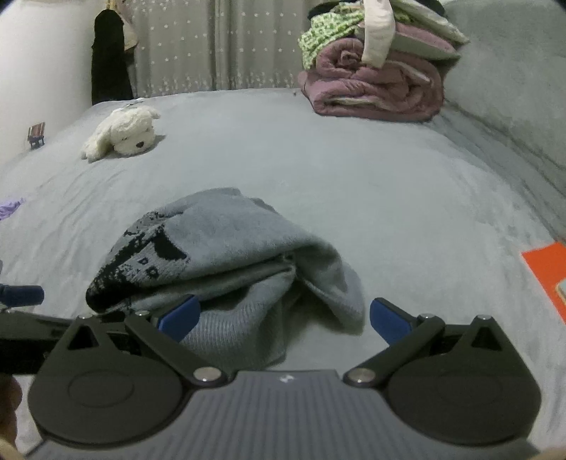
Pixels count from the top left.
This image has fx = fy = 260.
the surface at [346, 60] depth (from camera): 29.0 in.
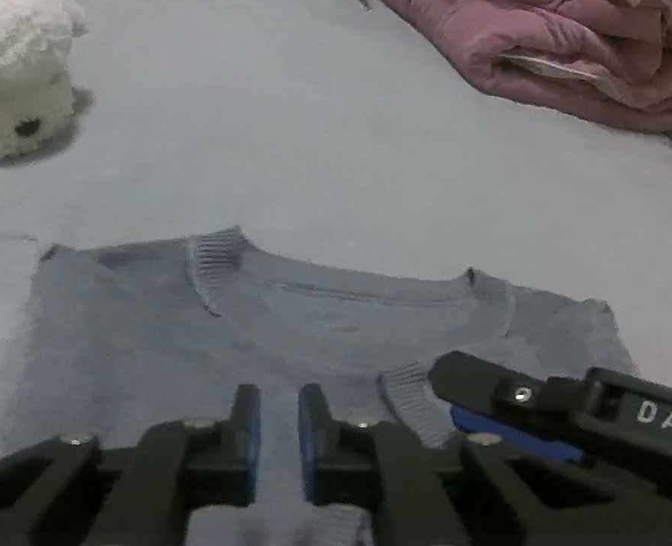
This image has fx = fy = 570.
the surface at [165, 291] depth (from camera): 10.9 in.
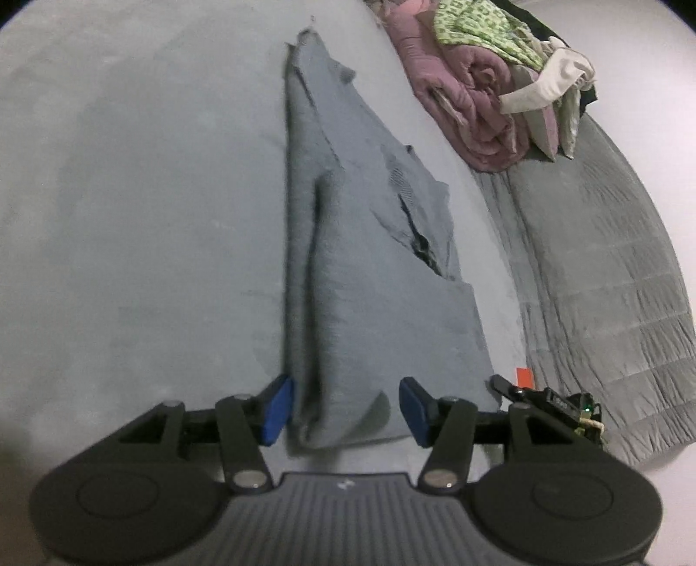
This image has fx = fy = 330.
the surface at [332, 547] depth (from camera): 1.7 in.
